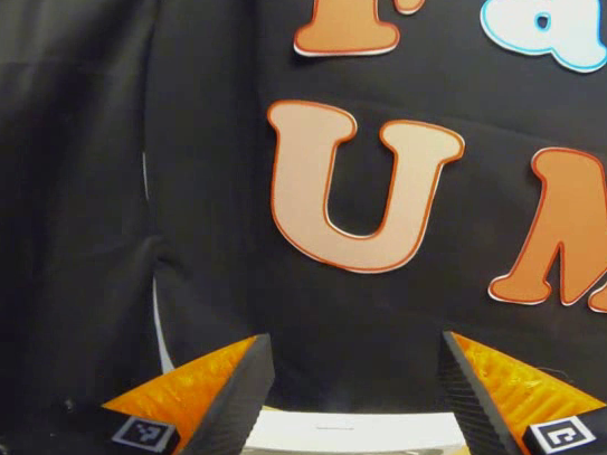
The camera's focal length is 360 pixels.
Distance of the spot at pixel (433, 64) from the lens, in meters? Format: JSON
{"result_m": 0.460}
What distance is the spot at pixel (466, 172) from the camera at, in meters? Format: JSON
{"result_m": 0.485}
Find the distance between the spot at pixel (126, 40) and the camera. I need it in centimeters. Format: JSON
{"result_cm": 54.6}
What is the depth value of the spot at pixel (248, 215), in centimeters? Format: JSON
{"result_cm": 69.8}
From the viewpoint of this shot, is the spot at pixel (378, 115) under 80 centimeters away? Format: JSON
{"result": true}
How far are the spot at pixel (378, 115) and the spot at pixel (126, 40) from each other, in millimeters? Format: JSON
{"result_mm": 515}
